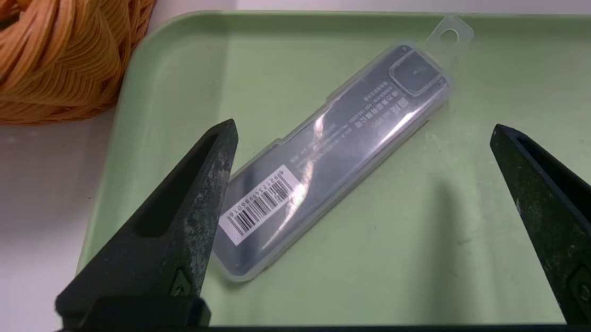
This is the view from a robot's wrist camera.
Would you mind estimating how wide the translucent grey plastic case is?
[A] 14.6 cm
[B] 7.1 cm
[C] 3.4 cm
[D] 30.1 cm
C
In actual size, not how it looks in the picture, is the translucent grey plastic case or the white barcode sticker bigger?
[A] the white barcode sticker
[B] the translucent grey plastic case
B
Camera-to-light green tray range?
[A] 14.3 cm
[B] 24.2 cm
A
Planning a pinch grasp on the white barcode sticker: how wide is it, in cm?
1.3 cm.
